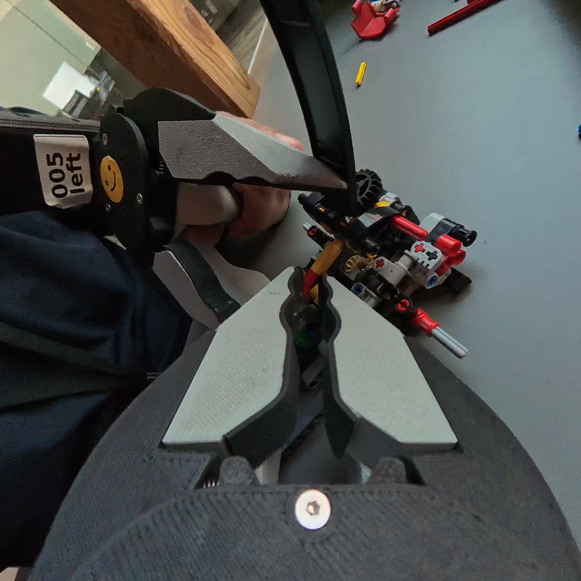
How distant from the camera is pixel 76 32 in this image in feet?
10.937

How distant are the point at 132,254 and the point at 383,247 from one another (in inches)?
5.98

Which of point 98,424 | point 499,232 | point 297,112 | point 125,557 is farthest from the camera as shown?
point 297,112

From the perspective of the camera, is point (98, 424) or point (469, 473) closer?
point (469, 473)

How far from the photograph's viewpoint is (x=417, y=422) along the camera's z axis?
65mm

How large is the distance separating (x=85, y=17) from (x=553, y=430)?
1.064m

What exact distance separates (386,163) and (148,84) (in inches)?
35.02

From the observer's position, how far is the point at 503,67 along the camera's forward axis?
17.3 cm

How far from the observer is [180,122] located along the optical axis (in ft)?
0.465

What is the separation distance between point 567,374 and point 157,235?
0.202 meters

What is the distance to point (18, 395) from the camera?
0.243 m

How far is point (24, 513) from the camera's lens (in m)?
0.223

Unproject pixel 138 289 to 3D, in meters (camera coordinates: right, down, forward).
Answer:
(-0.163, 0.000, 0.337)

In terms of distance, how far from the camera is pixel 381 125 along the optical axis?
223mm

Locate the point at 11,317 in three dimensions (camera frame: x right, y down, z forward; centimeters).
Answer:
(-20.7, 2.1, 23.8)

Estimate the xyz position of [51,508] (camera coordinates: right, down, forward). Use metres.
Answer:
(-0.182, 0.169, 0.234)

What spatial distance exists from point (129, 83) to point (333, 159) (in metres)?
4.285

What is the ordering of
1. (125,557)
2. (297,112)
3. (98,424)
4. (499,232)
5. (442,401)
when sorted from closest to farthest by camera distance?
(125,557) < (442,401) < (499,232) < (98,424) < (297,112)

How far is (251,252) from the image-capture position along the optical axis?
269 millimetres

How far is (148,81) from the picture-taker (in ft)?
2.729

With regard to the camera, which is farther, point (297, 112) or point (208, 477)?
point (297, 112)

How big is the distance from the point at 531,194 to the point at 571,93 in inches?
2.34
